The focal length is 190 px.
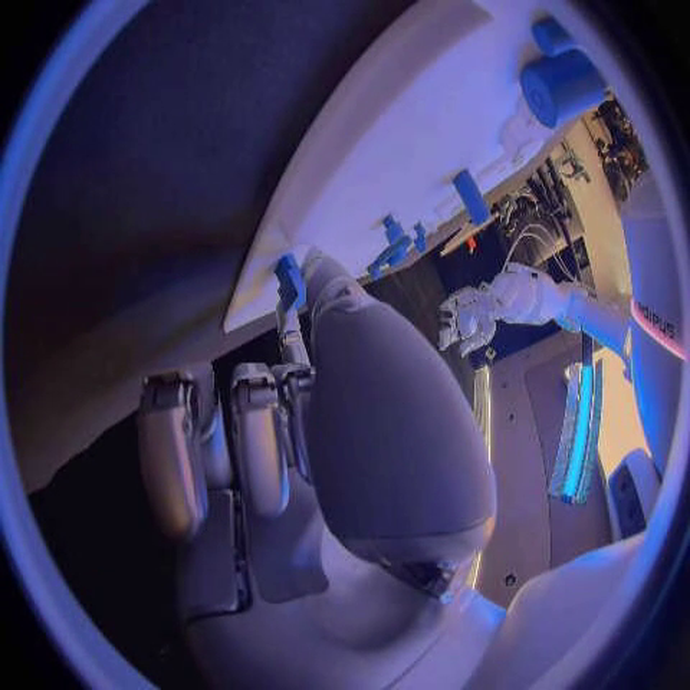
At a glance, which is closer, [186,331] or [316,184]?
[316,184]

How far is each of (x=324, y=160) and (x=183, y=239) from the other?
6.5cm

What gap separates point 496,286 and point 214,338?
19.98 inches

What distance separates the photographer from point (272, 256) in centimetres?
11.3

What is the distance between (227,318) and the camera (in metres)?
0.145

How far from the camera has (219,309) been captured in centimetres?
13.4

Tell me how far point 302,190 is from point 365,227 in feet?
0.208

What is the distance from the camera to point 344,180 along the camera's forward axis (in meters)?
0.068

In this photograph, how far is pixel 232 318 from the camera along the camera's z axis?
0.483 ft

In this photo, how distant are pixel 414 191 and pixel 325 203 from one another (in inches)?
2.98

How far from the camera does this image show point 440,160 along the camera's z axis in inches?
3.26

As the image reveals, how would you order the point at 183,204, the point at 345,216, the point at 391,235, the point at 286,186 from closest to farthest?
the point at 183,204, the point at 286,186, the point at 345,216, the point at 391,235

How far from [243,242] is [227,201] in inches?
1.08

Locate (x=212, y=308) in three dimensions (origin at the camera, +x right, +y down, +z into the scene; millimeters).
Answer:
(-93, -22, 125)

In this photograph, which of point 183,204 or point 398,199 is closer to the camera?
point 183,204

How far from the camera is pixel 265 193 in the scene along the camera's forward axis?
0.248 ft

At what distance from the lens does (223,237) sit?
8.1 centimetres

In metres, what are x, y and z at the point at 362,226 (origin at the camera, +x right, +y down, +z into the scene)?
(0.016, -0.063, 0.120)

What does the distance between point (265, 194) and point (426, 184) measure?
102 millimetres

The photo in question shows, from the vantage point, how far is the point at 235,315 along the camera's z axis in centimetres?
14.7

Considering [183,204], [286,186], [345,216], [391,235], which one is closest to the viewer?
[183,204]

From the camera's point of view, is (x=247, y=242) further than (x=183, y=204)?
Yes

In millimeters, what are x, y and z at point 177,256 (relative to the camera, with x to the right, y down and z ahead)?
(-74, -33, 68)
